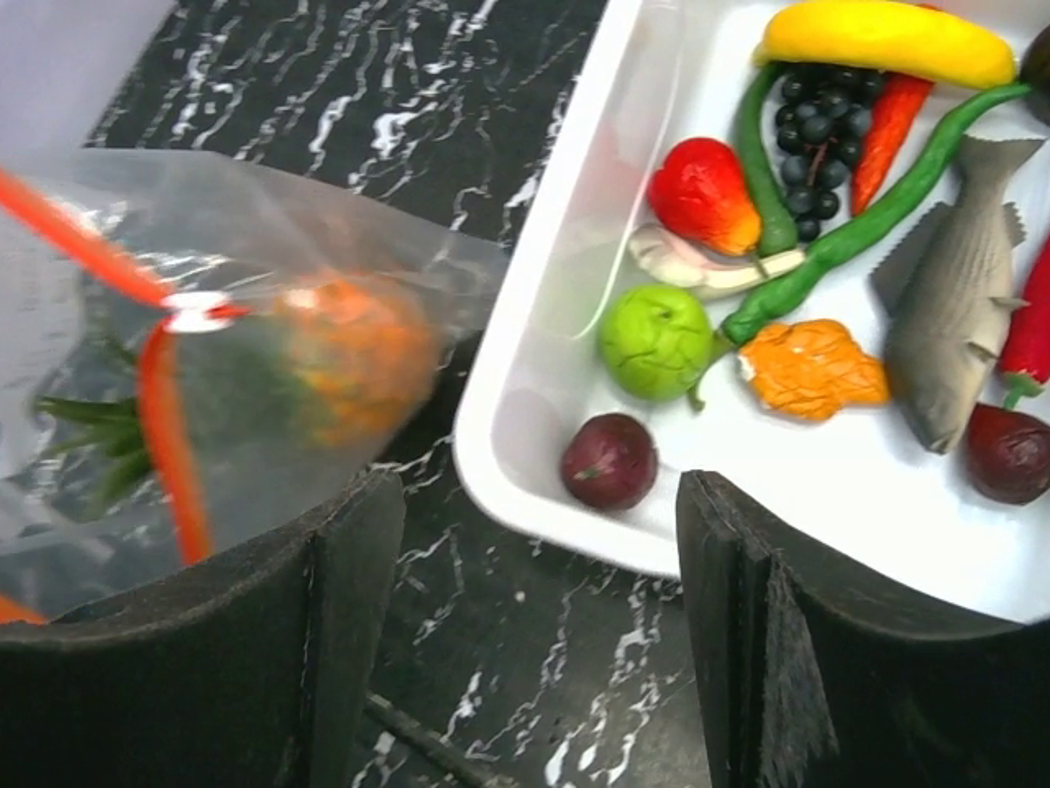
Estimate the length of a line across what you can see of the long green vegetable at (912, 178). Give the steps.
Physical size ≈ 23.4 cm
Edges: (731, 343), (1017, 84)
Apparent size = √((1017 - 731)² + (343 - 84)²) = 386 px
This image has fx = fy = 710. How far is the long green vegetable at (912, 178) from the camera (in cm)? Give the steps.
Depth = focal length × physical size / apparent size = 710 × 23.4 / 386 = 43.0 cm
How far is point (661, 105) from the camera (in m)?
0.442
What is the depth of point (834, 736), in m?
0.063
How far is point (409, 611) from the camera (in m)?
0.449
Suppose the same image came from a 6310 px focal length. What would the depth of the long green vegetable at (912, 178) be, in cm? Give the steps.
Depth = focal length × physical size / apparent size = 6310 × 23.4 / 386 = 382.5 cm
